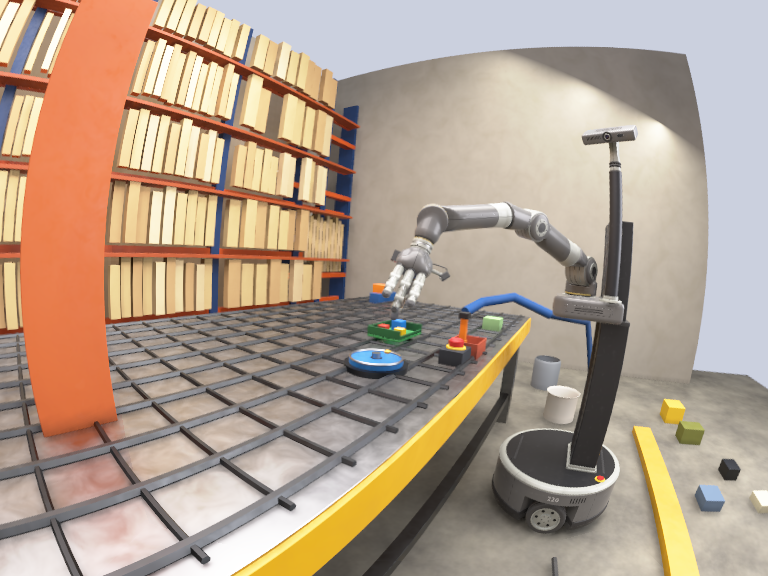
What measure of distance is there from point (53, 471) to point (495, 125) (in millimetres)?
4598

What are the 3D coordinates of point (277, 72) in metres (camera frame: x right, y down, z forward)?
(-1.184, -2.395, 3.230)

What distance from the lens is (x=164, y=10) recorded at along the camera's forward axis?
194.8cm

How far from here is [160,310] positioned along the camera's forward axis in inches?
99.74

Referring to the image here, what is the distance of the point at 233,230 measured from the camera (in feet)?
10.471

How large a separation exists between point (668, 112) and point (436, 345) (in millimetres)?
4074

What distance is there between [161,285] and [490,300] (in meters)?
2.572

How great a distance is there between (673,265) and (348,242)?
4.262m

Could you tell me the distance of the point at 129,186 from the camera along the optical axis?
213.7 centimetres

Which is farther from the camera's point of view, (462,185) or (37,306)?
(462,185)

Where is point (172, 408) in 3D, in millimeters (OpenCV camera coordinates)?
(-432, 246, 591)

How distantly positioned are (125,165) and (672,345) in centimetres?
551.4

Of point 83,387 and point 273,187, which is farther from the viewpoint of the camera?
point 273,187

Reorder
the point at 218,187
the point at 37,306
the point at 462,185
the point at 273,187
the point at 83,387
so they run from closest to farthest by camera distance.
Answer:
1. the point at 37,306
2. the point at 83,387
3. the point at 218,187
4. the point at 273,187
5. the point at 462,185

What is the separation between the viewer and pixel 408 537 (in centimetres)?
90.1

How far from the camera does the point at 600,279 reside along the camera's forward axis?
332.9 cm

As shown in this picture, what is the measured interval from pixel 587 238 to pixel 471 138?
6.122 ft

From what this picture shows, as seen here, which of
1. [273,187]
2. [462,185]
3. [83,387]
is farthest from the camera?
[462,185]

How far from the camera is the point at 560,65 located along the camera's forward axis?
3.316 metres

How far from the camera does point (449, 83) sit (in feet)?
13.381

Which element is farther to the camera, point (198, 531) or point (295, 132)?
point (295, 132)

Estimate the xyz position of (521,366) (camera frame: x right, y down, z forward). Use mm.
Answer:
(1543, 881, 3629)

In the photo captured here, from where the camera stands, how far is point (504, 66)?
368.1cm
